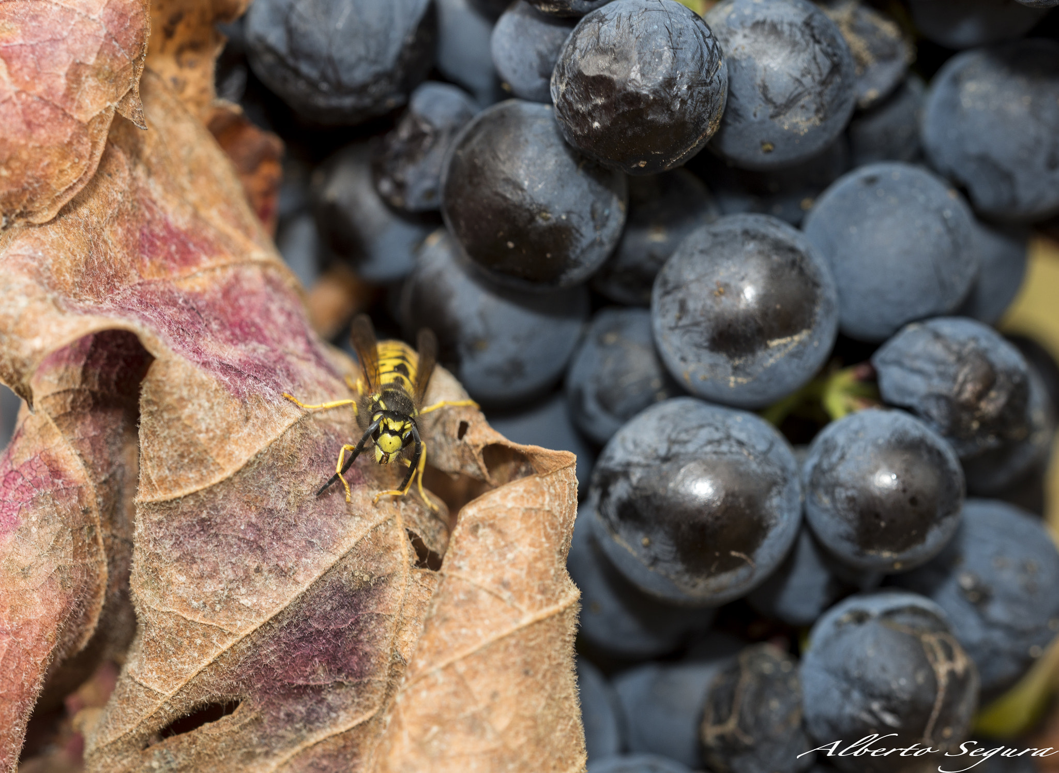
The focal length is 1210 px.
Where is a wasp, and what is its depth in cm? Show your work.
Position in the image: (387, 404)
Edges: (374, 503), (393, 342)
Size in the image = sqrt((393 - 374)**2 + (503 - 342)**2) = 162 px
True size ~ 1.2 cm
Distance from the camera = focal length * true size / size in the image = 1210 * 1.2 / 162 = 9.0 cm
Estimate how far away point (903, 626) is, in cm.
9.0
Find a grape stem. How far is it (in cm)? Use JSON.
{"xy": [829, 394], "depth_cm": 9.6}
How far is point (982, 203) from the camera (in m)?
0.097
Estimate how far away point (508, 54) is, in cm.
8.6
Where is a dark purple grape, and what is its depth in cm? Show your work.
Position in the image: (696, 501)
Edges: (592, 486), (800, 516)
Size in the image = sqrt((800 - 592)**2 + (516 - 486)**2) = 210 px
True size ~ 1.5 cm
Distance from the camera = focal length * true size / size in the image = 1210 * 1.5 / 210 = 8.6 cm
